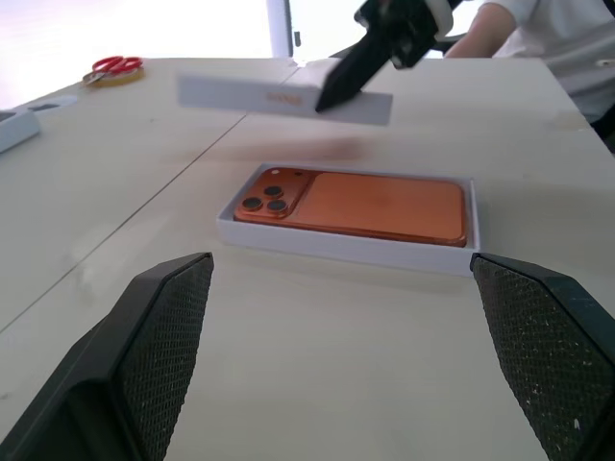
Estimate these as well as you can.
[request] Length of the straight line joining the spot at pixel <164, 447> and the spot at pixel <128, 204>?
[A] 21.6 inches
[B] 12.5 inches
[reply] B
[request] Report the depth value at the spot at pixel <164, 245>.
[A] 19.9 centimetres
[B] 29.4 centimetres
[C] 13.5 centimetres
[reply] B
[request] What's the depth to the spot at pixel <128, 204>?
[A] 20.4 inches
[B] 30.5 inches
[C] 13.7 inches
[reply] C
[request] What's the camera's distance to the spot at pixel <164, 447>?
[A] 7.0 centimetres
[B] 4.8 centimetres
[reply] A
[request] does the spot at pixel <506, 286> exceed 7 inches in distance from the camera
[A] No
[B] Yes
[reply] A
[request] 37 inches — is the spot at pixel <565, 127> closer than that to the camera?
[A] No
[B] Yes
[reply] B
